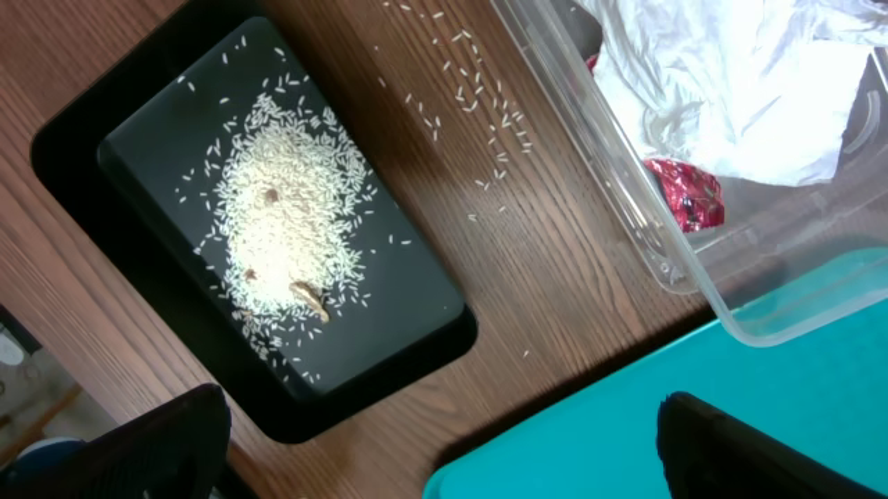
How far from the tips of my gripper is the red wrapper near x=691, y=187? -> About 254 mm
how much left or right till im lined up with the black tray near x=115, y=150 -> 235 mm to the left
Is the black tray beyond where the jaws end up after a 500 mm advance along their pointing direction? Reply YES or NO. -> NO
